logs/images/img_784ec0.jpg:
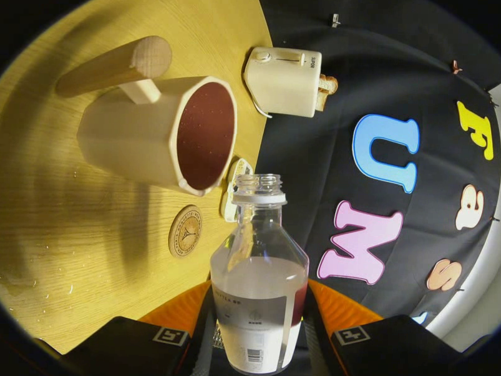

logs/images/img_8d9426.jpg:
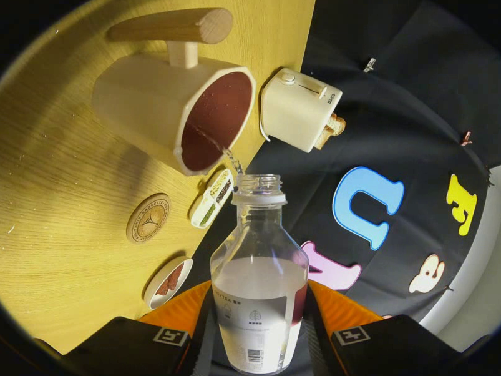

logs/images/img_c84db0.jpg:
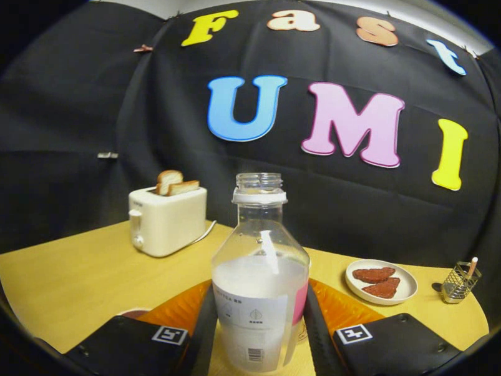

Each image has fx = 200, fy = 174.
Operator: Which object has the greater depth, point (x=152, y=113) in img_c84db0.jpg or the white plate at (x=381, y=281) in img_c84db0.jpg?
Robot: point (x=152, y=113) in img_c84db0.jpg
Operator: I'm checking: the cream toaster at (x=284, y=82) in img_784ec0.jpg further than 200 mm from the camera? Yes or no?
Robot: Yes
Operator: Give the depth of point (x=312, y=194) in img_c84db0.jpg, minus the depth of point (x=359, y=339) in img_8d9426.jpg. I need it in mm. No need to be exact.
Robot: 624
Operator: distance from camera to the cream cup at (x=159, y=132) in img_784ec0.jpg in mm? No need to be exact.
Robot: 83
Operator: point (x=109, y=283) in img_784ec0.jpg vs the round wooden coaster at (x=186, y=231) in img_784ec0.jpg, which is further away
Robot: round wooden coaster at (x=186, y=231) in img_784ec0.jpg
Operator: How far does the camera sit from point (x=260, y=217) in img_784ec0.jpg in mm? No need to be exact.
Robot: 109
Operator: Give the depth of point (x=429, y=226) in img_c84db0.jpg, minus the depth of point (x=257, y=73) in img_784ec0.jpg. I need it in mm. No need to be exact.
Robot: 165
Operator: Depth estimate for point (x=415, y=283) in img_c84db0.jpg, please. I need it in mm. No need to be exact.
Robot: 303
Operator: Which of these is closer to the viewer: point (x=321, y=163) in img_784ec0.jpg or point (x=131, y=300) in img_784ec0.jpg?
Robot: point (x=131, y=300) in img_784ec0.jpg
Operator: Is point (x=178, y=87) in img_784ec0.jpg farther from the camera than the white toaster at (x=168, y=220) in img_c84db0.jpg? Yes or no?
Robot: No
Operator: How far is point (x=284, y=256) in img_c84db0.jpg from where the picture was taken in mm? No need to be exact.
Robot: 103
